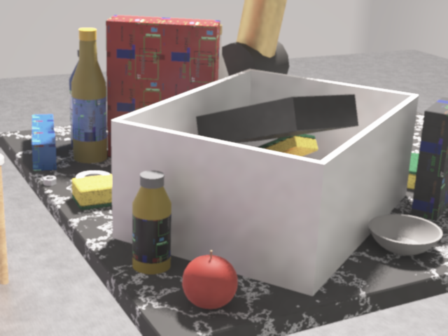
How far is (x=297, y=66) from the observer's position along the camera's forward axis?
622.4 cm

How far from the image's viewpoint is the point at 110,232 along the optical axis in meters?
1.070

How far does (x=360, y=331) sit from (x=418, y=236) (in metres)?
1.421

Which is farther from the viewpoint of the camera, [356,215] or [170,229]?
[356,215]

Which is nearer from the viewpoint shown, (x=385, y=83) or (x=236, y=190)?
(x=236, y=190)

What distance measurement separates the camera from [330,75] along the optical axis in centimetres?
594.8

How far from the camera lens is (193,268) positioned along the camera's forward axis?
0.863m

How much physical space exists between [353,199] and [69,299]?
1737 mm

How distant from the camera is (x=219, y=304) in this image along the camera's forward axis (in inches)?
33.98

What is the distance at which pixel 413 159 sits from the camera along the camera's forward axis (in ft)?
4.336

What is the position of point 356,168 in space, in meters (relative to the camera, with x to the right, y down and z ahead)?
(0.171, 0.000, 0.976)

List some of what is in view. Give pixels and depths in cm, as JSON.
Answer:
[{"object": "bottle", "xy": [89, 103], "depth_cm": 130.1}, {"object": "nut", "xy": [50, 180], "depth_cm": 122.4}]

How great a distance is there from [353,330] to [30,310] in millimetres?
1047

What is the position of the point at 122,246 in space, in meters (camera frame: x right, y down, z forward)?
(-0.137, 0.107, 1.027)

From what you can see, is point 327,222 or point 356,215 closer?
point 327,222

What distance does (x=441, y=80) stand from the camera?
5960mm

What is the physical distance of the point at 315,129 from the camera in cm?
101.8

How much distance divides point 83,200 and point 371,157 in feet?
1.406
